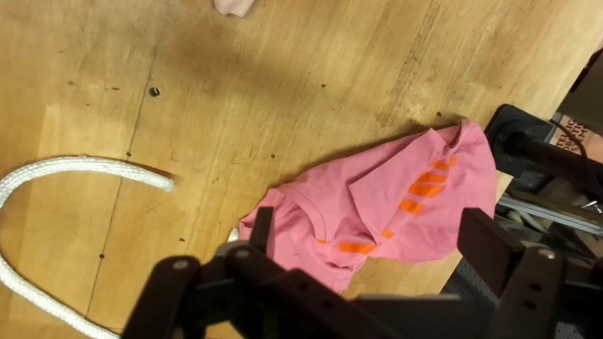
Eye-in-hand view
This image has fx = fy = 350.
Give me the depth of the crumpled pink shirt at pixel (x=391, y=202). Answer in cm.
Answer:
38.3 centimetres
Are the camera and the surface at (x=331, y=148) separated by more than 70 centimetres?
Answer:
no
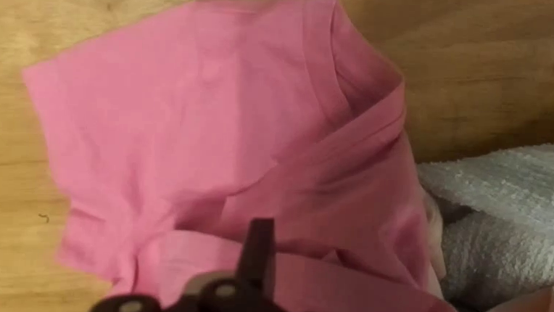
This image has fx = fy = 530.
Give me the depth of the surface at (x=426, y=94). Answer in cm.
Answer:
24.6 centimetres
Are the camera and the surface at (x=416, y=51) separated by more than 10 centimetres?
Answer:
yes
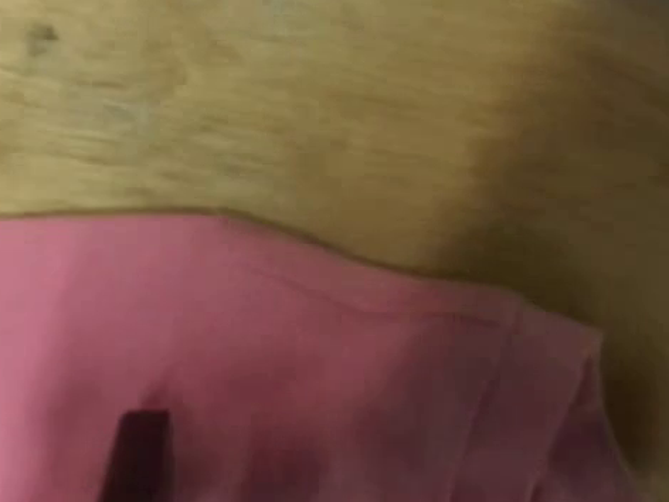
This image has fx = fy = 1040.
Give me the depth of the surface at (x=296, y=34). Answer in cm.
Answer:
15.9 centimetres
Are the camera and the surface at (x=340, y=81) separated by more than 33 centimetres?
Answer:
no
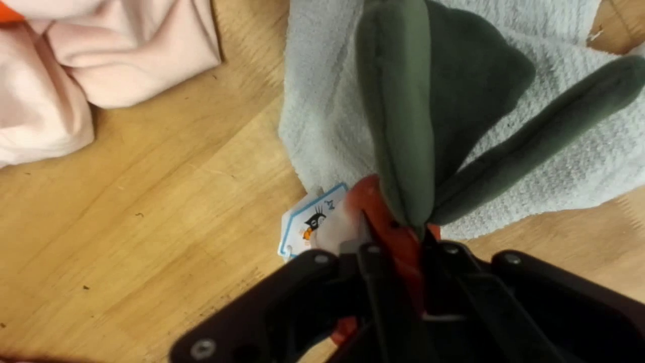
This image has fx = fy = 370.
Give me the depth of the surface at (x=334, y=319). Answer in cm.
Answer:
12.3 centimetres
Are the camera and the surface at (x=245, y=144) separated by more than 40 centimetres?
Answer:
no
